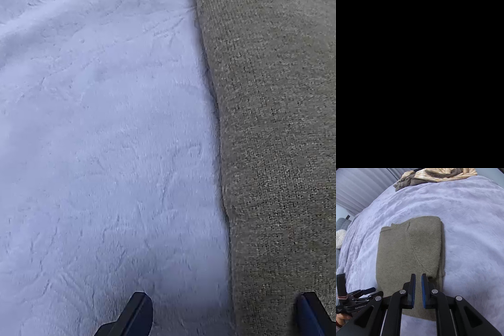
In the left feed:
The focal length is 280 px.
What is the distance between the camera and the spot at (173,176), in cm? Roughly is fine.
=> around 15 centimetres
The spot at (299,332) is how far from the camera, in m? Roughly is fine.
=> around 0.09 metres
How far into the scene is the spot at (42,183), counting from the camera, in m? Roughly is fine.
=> around 0.15 metres
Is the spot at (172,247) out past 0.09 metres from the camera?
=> yes
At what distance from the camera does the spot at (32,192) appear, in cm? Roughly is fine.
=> around 15 centimetres
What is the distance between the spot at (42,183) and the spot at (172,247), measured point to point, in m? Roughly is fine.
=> around 0.08 metres
